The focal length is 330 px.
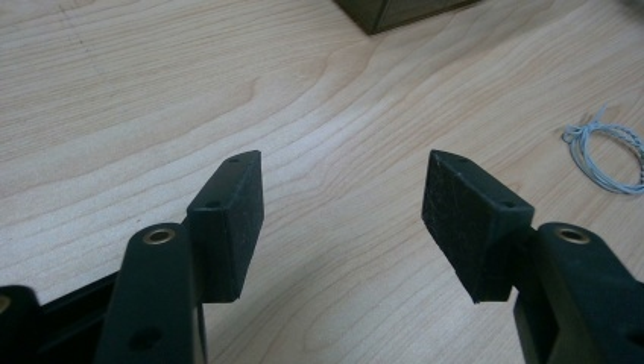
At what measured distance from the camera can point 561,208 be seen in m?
0.191

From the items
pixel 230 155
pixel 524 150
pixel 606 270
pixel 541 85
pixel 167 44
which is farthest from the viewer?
pixel 541 85

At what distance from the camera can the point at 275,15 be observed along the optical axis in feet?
0.713

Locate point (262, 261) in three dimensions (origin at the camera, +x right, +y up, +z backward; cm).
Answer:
(-2.5, -3.3, -13.8)

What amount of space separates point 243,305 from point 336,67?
149mm

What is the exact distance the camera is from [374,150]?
0.181m

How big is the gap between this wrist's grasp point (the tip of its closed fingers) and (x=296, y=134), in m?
0.072

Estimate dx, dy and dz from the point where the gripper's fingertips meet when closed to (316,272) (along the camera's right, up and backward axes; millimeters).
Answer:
(-7, -43, -34)

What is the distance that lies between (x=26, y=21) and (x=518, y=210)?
9.37 inches

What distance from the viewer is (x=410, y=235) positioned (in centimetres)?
16.0

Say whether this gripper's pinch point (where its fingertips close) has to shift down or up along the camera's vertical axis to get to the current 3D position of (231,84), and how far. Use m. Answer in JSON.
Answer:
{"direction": "up", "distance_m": 0.050}

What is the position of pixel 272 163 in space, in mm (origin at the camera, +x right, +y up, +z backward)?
(-24, 10, -163)

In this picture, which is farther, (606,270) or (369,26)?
(369,26)

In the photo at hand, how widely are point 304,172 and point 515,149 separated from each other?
138 millimetres

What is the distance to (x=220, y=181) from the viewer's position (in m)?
0.088

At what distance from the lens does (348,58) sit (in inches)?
8.38

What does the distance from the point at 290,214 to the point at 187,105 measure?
7.9 cm

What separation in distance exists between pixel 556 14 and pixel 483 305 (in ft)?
1.004

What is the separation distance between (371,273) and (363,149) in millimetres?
67

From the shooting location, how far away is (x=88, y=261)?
0.407ft

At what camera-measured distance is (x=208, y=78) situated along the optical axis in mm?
180

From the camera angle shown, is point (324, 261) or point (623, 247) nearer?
point (324, 261)

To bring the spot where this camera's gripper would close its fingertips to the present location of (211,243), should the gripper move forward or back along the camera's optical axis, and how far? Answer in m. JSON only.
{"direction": "back", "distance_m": 0.032}

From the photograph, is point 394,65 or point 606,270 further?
point 394,65

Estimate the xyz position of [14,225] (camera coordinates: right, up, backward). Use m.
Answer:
(-0.117, -0.016, -0.124)

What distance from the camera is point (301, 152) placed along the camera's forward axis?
0.556 ft

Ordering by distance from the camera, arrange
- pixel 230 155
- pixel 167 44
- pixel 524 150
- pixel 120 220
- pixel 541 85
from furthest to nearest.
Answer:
pixel 541 85 > pixel 524 150 > pixel 167 44 > pixel 230 155 > pixel 120 220
